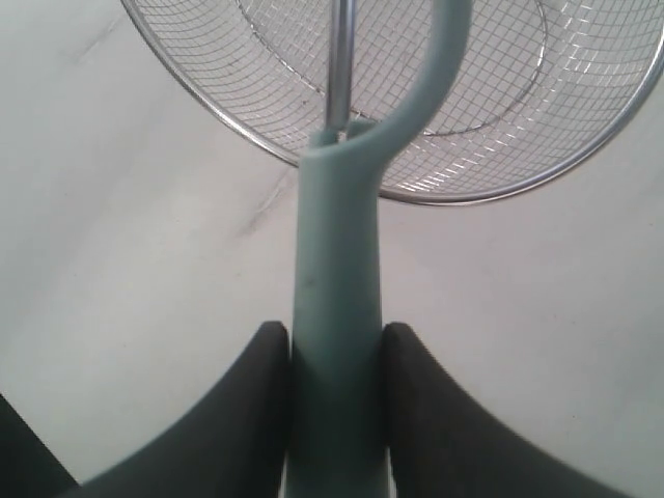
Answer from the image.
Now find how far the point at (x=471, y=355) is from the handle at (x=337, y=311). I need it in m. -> 0.211 m
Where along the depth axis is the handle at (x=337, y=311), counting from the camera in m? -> 0.103 m
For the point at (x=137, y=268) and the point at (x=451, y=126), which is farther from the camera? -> The point at (x=137, y=268)
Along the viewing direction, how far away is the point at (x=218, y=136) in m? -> 0.337 m
